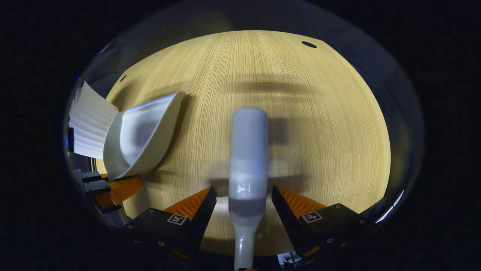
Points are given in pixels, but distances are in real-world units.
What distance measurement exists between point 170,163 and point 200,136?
73mm

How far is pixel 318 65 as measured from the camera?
0.20 m

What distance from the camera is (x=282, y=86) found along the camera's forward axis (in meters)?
0.19

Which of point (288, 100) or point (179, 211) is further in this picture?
point (288, 100)

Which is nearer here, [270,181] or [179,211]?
[179,211]

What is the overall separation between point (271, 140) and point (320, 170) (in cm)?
9.5

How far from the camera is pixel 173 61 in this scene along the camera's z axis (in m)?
0.25

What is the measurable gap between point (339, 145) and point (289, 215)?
0.506ft

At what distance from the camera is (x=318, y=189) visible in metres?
0.14

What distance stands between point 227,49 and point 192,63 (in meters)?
0.10

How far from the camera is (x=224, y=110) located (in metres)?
0.18

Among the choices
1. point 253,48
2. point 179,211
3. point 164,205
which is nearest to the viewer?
point 179,211

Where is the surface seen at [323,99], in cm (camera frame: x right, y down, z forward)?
(15.4, -8.3, 17.5)

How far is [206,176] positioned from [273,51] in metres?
0.35

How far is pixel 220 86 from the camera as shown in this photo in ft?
0.65

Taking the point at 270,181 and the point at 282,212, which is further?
the point at 270,181

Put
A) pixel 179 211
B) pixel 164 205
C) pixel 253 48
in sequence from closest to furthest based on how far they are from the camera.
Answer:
pixel 179 211 < pixel 164 205 < pixel 253 48

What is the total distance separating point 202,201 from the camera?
4.07 inches

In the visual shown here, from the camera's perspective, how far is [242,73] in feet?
0.67

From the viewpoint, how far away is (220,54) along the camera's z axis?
0.23 meters

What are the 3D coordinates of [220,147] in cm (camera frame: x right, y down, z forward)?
(-3.0, 1.4, 16.9)

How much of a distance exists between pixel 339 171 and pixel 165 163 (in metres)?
0.29

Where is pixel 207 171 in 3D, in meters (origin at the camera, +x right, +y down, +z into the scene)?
(-0.049, 0.054, 0.162)
